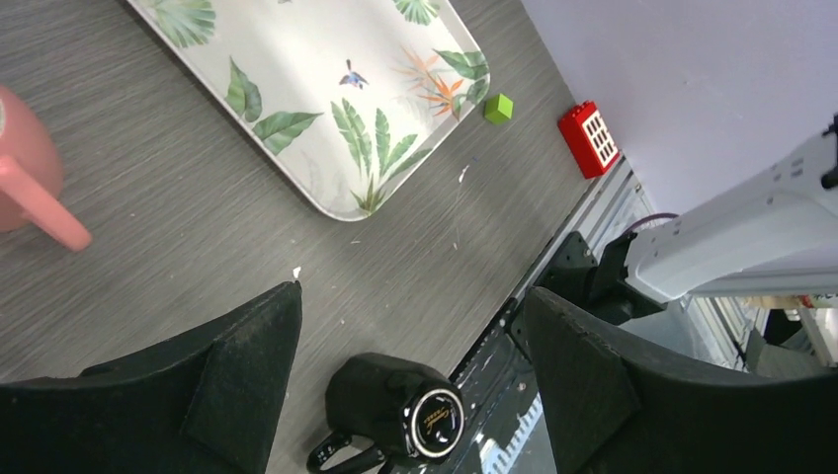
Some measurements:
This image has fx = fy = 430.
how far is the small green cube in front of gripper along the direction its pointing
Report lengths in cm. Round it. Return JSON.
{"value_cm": 38}
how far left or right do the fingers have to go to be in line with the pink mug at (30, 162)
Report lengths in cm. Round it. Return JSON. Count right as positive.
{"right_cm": -21}
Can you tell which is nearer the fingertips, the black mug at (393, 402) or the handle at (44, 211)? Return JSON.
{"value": "black mug"}
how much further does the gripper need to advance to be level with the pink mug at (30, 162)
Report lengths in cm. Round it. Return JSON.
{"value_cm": 9}
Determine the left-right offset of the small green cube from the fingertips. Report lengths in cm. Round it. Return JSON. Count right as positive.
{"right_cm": 10}
